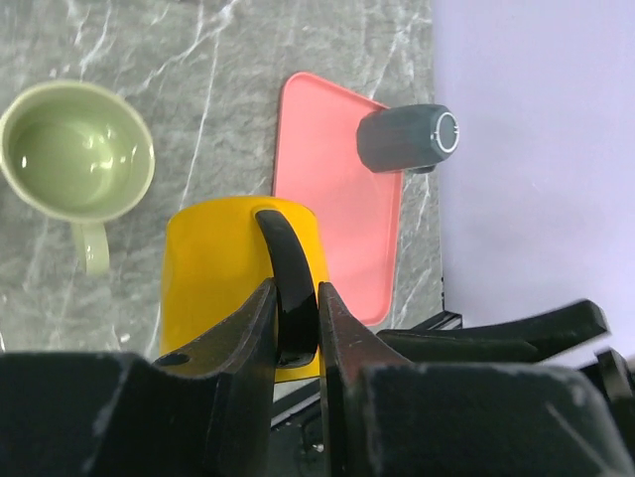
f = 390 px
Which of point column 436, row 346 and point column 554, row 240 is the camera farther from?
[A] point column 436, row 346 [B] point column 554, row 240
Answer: B
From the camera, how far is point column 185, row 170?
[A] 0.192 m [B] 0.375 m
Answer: B
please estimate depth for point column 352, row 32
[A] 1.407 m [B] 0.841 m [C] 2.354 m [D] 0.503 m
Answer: D
